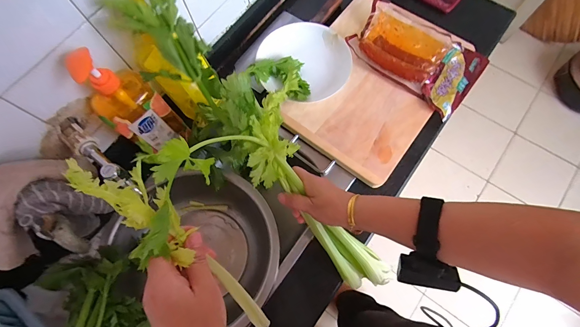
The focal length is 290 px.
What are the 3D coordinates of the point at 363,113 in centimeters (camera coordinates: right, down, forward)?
(15.5, -10.7, 62.4)

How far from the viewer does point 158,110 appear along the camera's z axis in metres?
0.51

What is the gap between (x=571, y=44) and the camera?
1706mm

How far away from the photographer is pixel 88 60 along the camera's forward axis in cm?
39.3

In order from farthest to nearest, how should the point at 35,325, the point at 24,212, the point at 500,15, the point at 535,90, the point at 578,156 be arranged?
the point at 535,90 > the point at 578,156 > the point at 500,15 > the point at 35,325 > the point at 24,212

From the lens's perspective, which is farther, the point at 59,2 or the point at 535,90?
the point at 535,90

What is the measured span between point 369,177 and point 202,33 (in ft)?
1.56

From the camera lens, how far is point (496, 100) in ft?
5.16

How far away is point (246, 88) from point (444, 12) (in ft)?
2.04

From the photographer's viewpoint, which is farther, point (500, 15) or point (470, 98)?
point (470, 98)

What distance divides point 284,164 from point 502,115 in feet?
5.30

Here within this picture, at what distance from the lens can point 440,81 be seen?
62.8 cm

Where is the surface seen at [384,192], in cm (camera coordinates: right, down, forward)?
(19.3, 5.9, 60.0)

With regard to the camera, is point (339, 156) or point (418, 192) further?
point (418, 192)

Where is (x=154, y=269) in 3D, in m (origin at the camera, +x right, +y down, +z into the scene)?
(-0.119, 0.093, 0.260)

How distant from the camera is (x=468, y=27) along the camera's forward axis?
0.74 metres

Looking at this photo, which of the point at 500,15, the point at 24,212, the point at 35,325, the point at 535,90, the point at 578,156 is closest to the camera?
the point at 24,212

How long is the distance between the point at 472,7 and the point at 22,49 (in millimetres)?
907

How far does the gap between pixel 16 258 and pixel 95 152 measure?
0.18 metres

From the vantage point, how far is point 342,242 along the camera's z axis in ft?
1.60

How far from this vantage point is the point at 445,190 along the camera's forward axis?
147.1 cm

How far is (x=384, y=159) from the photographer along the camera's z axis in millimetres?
581

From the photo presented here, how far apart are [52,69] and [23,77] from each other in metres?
0.04
